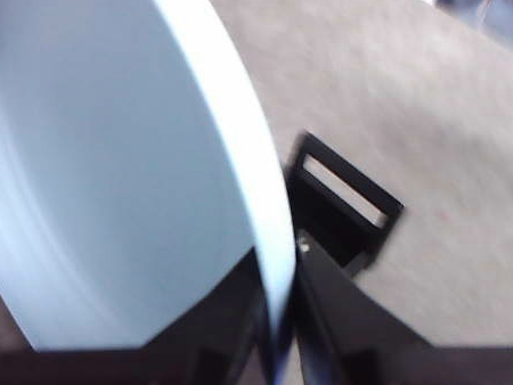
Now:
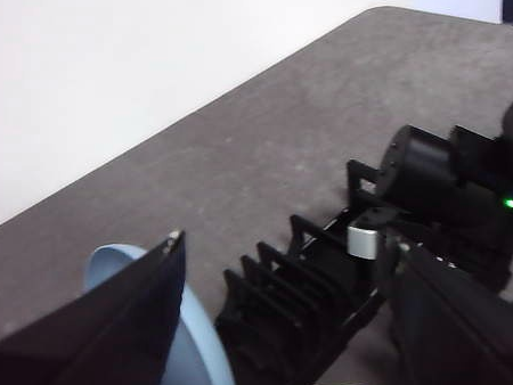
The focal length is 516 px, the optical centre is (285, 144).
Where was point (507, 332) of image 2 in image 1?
on the gripper
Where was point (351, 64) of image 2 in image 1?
[301, 8]
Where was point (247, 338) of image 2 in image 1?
hidden
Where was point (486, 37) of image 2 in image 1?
[443, 27]
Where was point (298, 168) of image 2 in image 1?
hidden
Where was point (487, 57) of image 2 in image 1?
[442, 50]
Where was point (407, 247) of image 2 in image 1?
on the gripper
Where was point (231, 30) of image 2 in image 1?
out of view
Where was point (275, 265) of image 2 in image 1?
hidden
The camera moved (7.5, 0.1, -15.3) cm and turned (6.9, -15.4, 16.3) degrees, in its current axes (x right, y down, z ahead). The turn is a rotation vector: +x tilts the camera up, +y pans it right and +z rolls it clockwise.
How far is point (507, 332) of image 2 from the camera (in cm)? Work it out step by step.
Same point in image 1: it moves with the camera, so can't triangulate
Estimated depth ≈ 8.2 cm
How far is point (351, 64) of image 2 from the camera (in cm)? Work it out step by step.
Same point in image 1: (301, 8)
Lens distortion: small
With the camera's turn undone = (301, 8) rotated by (-6.9, 15.4, -16.3) degrees = (409, 50)
Shift in x = 409 - 351 = 58 px
Pixels from centre = 409 - 285 = 124 px
Depth = (focal length * move right - pixels from centre * move ahead) / shift = (516 * 7.5 - 124 * (-15.3)) / 58 = (3870 - (-1897.2)) / 58 = 5767.2 / 58 = 99.4 cm
